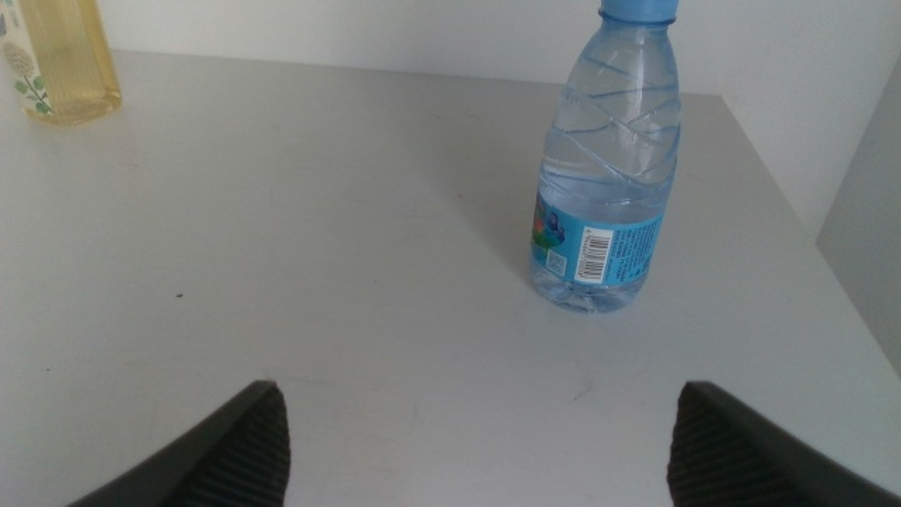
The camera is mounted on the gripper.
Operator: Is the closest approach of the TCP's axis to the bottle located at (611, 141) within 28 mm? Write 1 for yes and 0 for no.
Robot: 0
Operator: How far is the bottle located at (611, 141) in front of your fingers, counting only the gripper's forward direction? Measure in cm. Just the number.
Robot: 18.1
